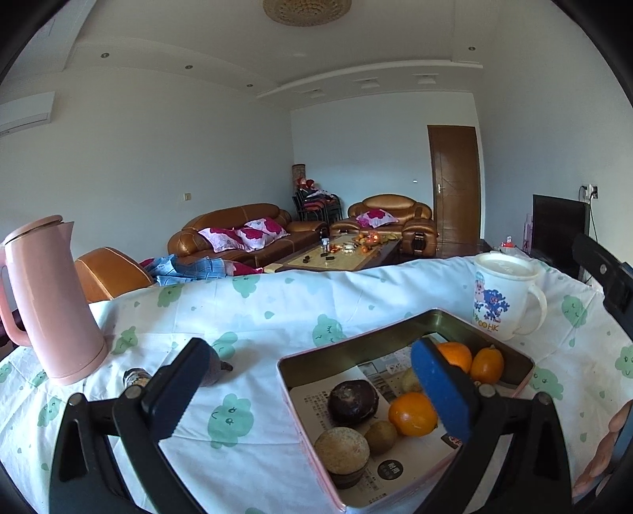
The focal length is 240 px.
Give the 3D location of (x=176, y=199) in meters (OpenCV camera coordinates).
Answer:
(-1.562, -0.839, 2.460)

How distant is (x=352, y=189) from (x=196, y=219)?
280.4 centimetres

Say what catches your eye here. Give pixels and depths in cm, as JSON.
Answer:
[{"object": "paper-lined pink tin", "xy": [395, 344], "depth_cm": 25.6}, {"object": "wooden door", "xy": [455, 186], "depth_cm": 344.5}]

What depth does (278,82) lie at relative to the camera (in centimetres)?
300.4

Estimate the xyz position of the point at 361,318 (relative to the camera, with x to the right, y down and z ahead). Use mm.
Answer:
(71, 65, 321)

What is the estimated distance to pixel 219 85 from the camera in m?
2.63

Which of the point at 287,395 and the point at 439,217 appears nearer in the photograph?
the point at 287,395

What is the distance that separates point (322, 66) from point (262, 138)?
1.61m

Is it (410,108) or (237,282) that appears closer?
(237,282)

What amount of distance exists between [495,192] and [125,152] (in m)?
4.83

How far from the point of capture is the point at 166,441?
15.0 centimetres

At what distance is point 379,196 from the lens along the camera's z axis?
147.07 inches

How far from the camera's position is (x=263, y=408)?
7.91 inches

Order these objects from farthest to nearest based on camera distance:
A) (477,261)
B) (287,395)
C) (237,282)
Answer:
(237,282), (477,261), (287,395)

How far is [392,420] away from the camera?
0.15 meters

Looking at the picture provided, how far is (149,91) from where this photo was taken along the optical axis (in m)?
1.76

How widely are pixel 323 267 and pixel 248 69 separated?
9.940ft

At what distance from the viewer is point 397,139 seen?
360.2 cm
